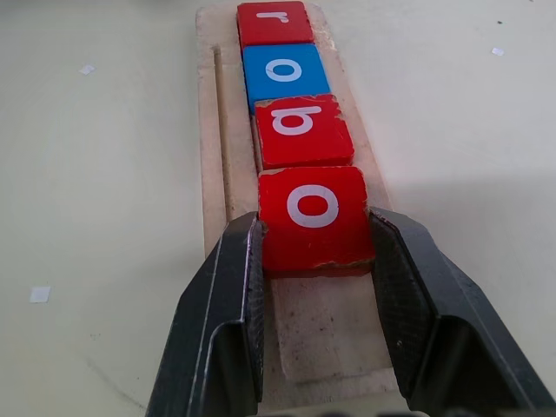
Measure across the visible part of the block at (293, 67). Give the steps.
Real span ≈ 3.1 cm
Opposite edges: (246, 80), (320, 61)
Span in pixels = √((320 − 246)² + (80 − 61)²) = 76 px
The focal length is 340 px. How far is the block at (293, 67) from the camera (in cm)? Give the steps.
Depth = focal length × real span ÷ span in pixels = 340 × 3.1 ÷ 76 = 13.9 cm
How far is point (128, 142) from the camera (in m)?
0.13
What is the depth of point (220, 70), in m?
0.14
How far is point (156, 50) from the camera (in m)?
0.16
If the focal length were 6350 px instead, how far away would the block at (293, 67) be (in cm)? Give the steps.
Depth = focal length × real span ÷ span in pixels = 6350 × 3.1 ÷ 76 = 259.0 cm
